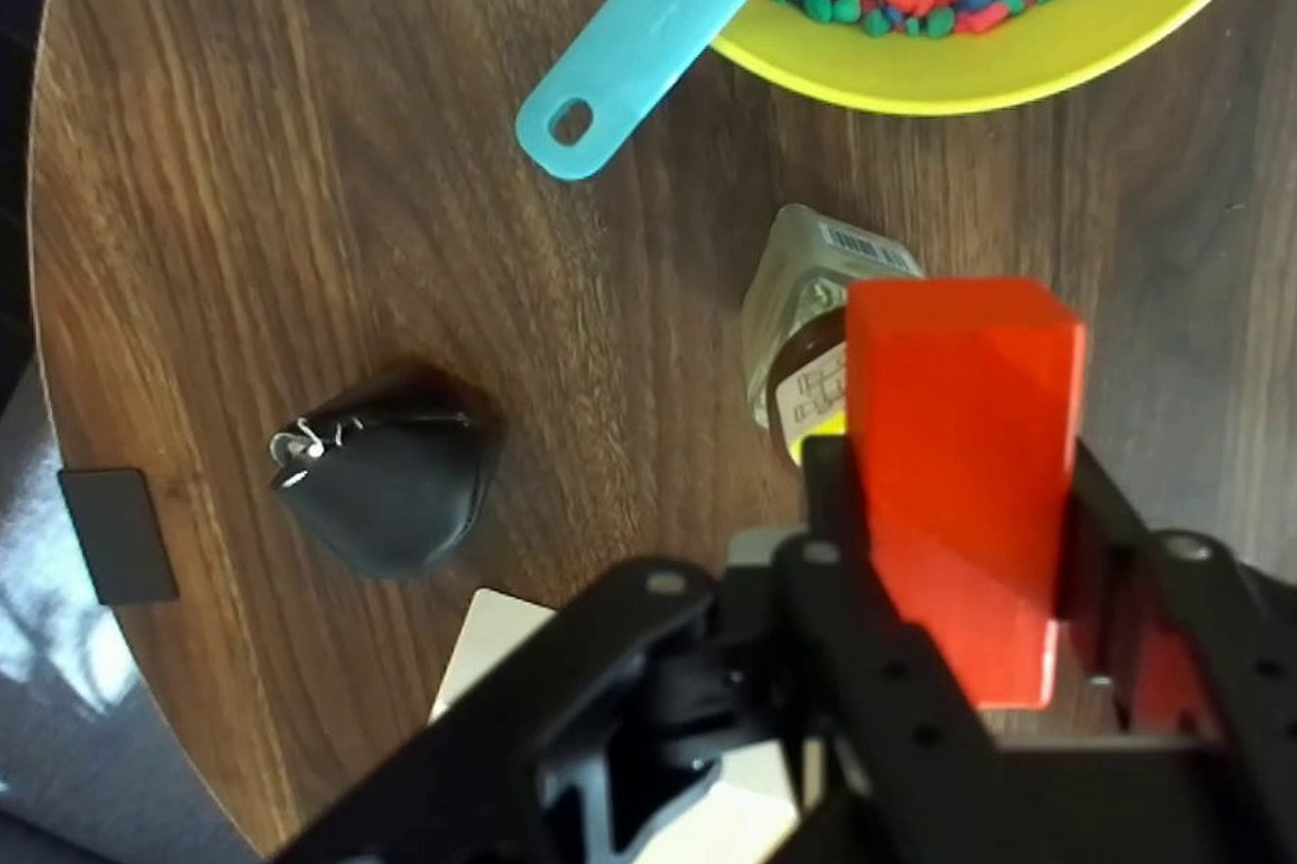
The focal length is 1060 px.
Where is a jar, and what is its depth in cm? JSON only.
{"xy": [778, 291], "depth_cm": 27.1}
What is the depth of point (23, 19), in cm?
122.1
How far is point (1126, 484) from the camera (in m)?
0.366
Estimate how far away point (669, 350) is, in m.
0.340
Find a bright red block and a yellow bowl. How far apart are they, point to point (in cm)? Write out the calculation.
Bright red block: at (969, 423), depth ≈ 14.5 cm
Yellow bowl: at (954, 81), depth ≈ 24.5 cm
Difference across the image ≈ 7.6 cm
Depth difference = 24.5 − 14.5 = 10.0 cm
Straight-line distance = √(difference across the image² + depth difference²) = √(7.6² + 10.0²) = 12.6 cm
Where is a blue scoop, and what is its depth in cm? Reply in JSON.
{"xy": [650, 32], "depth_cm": 22.2}
